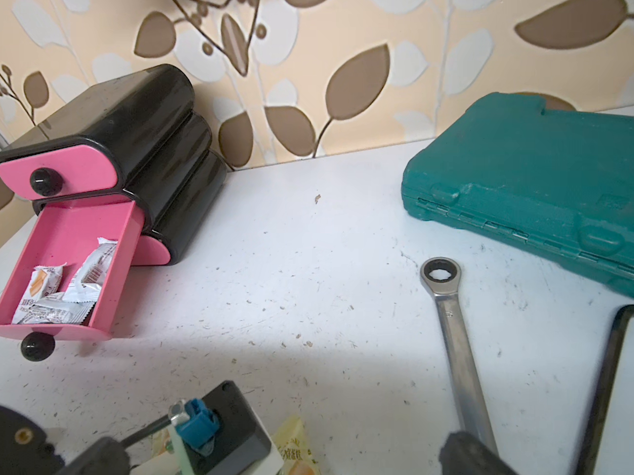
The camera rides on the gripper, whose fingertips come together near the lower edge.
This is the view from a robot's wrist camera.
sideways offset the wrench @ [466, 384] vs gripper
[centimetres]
14.5 cm to the right
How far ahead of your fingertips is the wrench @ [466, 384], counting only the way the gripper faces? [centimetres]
12.9 cm
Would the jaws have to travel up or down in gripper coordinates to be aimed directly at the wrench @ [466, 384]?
down
